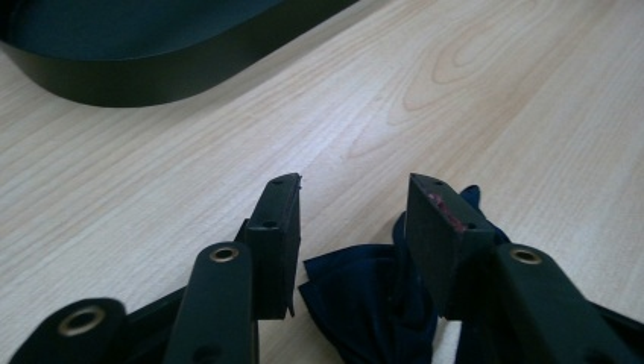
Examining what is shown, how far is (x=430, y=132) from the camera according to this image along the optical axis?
175 mm

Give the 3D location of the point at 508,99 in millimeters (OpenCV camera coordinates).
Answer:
(108, -49, 191)

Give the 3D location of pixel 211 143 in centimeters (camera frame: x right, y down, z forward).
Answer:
(-5.4, -1.9, 16.2)

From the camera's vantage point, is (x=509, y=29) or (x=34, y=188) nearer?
(x=34, y=188)

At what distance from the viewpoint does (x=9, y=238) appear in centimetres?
13.3

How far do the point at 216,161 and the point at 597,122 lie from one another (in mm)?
212

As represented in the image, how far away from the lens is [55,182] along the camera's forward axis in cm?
14.6

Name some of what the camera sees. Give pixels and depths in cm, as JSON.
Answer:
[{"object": "dark navy cloth", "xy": [365, 304], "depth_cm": 10.6}]

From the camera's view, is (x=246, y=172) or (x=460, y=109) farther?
(x=460, y=109)

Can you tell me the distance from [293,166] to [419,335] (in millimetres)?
91

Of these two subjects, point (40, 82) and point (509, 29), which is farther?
point (509, 29)

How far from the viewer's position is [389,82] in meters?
0.19

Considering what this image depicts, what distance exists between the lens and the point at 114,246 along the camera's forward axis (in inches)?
5.31

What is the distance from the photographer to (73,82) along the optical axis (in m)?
0.15

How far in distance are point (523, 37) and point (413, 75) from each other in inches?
3.61

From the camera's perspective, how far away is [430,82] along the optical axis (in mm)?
193

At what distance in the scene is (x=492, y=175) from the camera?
165 millimetres

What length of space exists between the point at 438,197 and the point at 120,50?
7.54 inches
